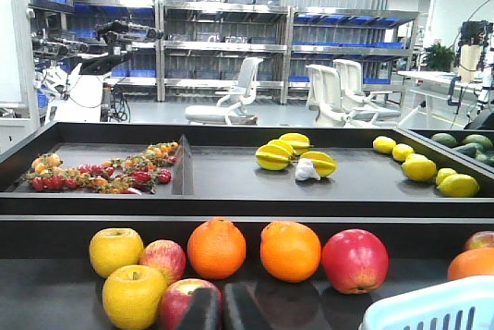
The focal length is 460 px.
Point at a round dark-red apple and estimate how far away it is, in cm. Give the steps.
Location: (355, 256)
Opposite edges: (321, 261), (389, 261)
Span in pixels = 389 - 321 = 68 px
Actual span: about 9.3 cm
Distance from the camera = focal length * actual span / span in pixels = 460 * 9.3 / 68 = 62.9 cm
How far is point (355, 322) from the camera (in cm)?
61.8
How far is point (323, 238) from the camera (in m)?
0.784
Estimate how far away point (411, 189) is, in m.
1.160
